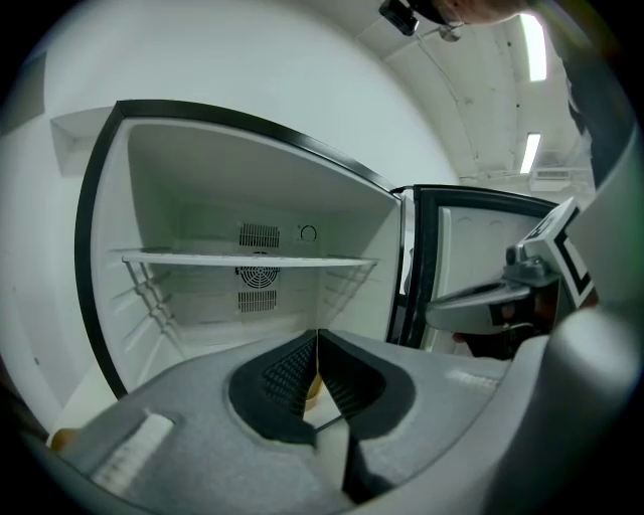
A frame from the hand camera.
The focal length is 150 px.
When the spot at (263, 217) and the spot at (411, 148) are compared by distance to the camera, the closer is the spot at (263, 217).
When the spot at (222, 251) and the spot at (301, 148) are compared by distance to the camera, the closer is the spot at (301, 148).
When the spot at (285, 323) and the spot at (446, 241) are compared by distance to the camera, the closer is the spot at (446, 241).
